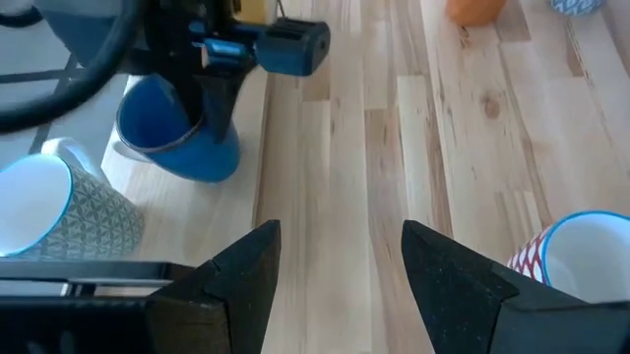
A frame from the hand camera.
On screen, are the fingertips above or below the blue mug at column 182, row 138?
below
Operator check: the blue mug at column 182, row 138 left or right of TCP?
left
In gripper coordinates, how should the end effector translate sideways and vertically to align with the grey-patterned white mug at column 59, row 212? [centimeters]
left 20.7cm / down 5.0cm
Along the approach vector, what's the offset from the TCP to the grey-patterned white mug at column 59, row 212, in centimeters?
about 12.0cm
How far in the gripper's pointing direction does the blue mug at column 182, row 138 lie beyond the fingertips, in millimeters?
about 153mm
